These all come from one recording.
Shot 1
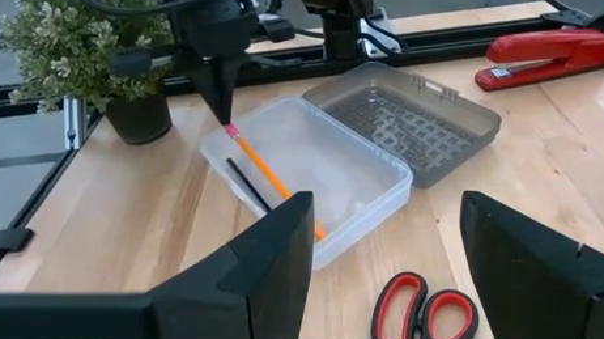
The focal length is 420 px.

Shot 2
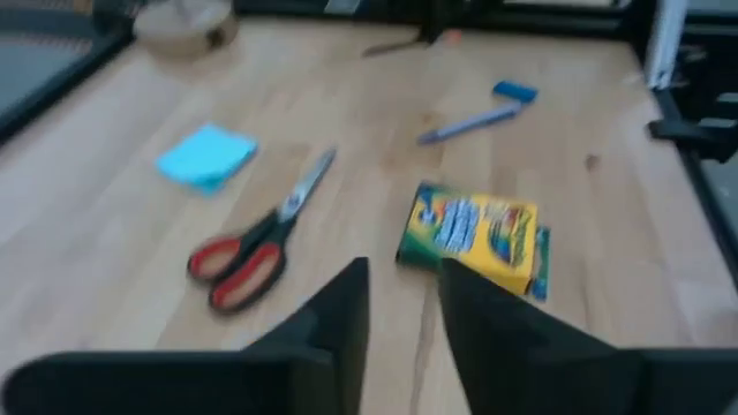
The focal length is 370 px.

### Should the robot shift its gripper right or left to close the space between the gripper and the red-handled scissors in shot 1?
right

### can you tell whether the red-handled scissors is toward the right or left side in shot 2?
left

